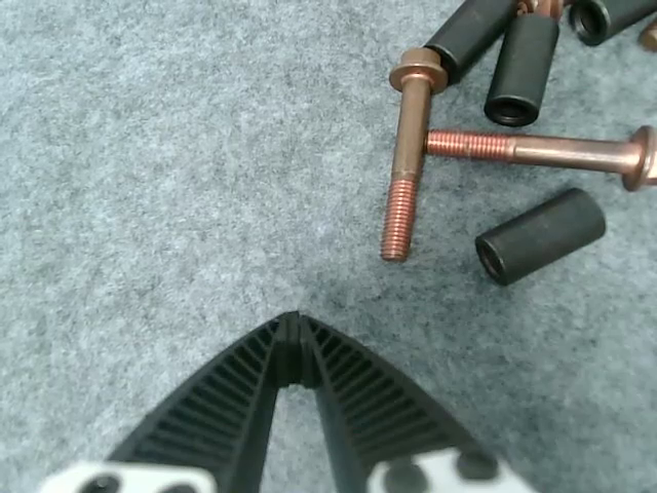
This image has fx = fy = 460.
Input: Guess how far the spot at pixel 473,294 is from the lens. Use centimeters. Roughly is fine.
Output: 15 centimeters
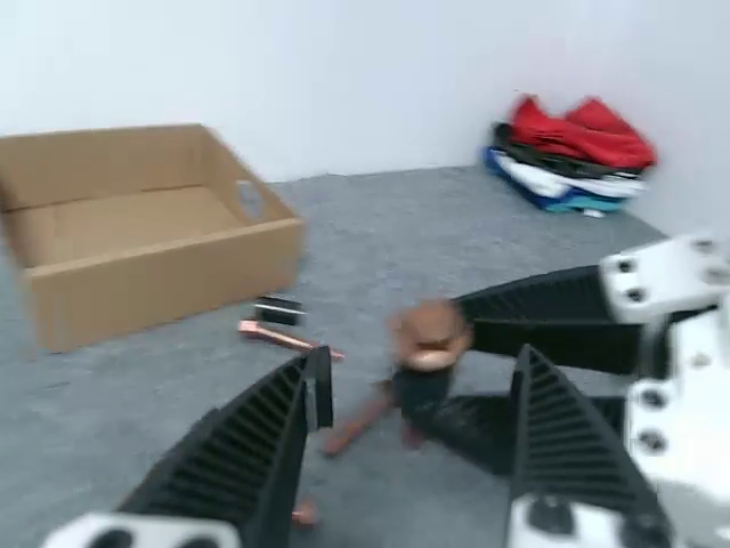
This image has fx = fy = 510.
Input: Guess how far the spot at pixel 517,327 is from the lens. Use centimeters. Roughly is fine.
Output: 16 centimeters
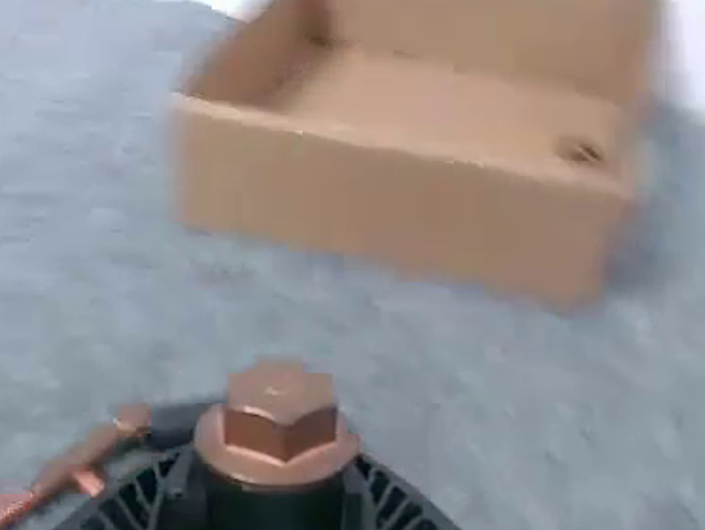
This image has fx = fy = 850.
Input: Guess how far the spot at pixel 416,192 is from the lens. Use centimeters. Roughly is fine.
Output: 35 centimeters
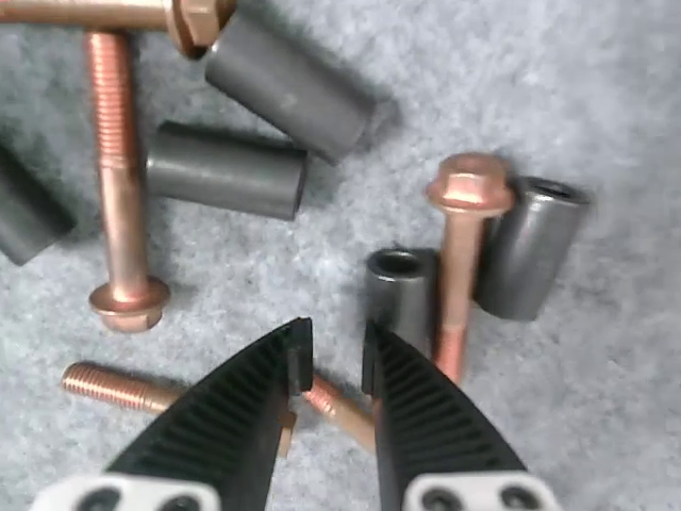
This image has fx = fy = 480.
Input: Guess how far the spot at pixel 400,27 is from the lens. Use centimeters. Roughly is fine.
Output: 11 centimeters
